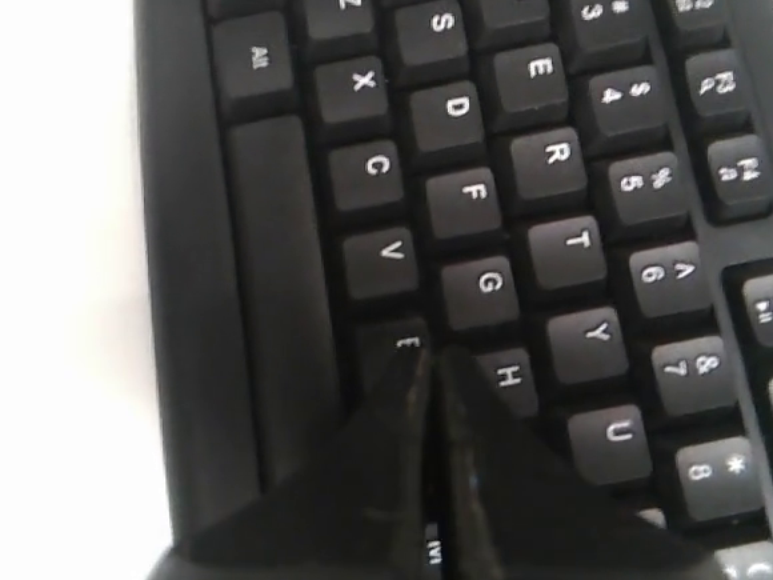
Query: gripper-frame offset to the keyboard at <537, 159>? Answer in centimetres.
Result: 2.2 cm right; 4.3 cm up; 3.3 cm forward
Query: What is the fingertip distance to the space bar at <283, 279>? Answer in centimetres.
Result: Around 4.3 cm
